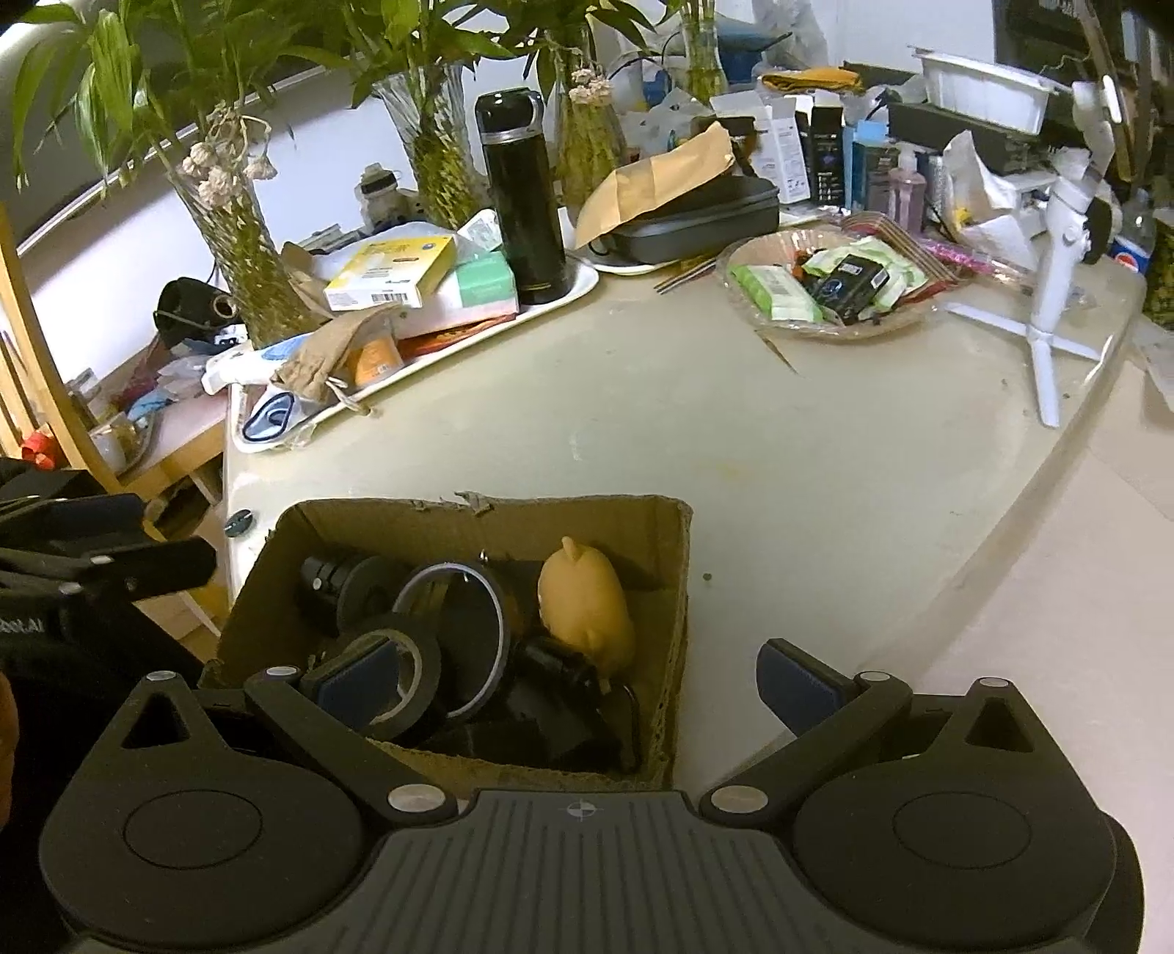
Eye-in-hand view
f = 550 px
> Identify the smaller object in real life: the yellow duck toy or the black flask.
The yellow duck toy.
> Judging by the photo, is the brown cardboard box at 660,587 more to the left or more to the right than the white tray at 469,344?
Right.
> Answer farther or closer: relative to the camera, which way must the brown cardboard box at 660,587 move to reach the white tray at 469,344?
Farther.
